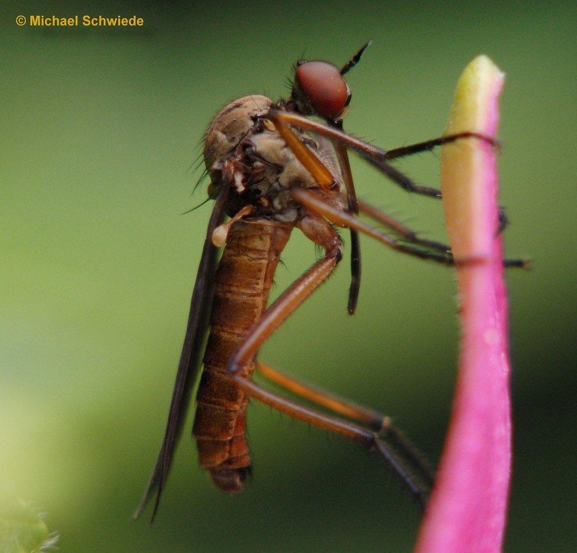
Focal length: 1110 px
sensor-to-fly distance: 3 cm
